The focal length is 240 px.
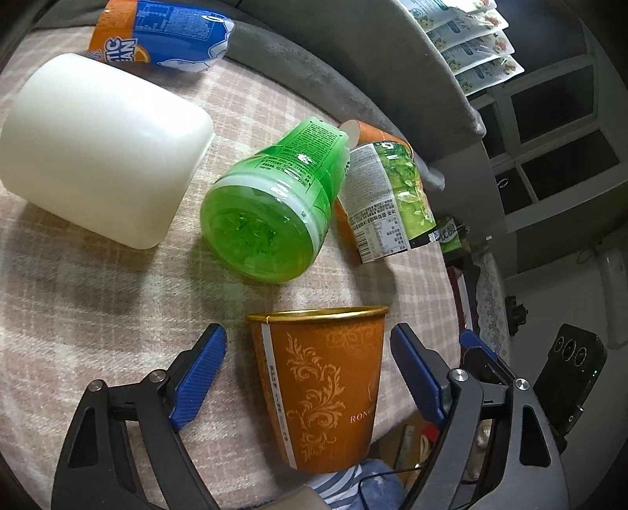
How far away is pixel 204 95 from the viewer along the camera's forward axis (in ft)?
0.536

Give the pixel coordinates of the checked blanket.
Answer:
(98, 294)

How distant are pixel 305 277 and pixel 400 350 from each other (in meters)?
0.092

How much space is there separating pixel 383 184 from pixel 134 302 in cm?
18.8

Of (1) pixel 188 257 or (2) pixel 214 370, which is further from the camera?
(1) pixel 188 257

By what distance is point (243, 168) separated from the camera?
102 millimetres

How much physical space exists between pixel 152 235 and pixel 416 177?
0.198 meters

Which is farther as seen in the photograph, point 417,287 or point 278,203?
point 417,287

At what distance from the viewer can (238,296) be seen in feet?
0.453

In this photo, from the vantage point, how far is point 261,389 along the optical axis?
0.127 m

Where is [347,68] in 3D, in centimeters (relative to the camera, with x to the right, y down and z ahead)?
(5.5, -27.8, 26.4)

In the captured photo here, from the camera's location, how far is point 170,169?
0.224ft

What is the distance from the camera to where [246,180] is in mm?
97

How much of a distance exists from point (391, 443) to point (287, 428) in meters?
0.161

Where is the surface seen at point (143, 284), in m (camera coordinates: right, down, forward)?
(-0.085, 0.012, 0.102)

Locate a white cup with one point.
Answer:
(101, 150)

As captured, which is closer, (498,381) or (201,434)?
(201,434)

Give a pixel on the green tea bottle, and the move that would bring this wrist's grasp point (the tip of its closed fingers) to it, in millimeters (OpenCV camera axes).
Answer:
[274, 204], offset (-14, -58, -35)

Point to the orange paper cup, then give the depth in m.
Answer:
(325, 388), 0.089 m

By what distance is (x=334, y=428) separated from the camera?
0.088 metres

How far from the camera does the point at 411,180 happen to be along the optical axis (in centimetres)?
18.4
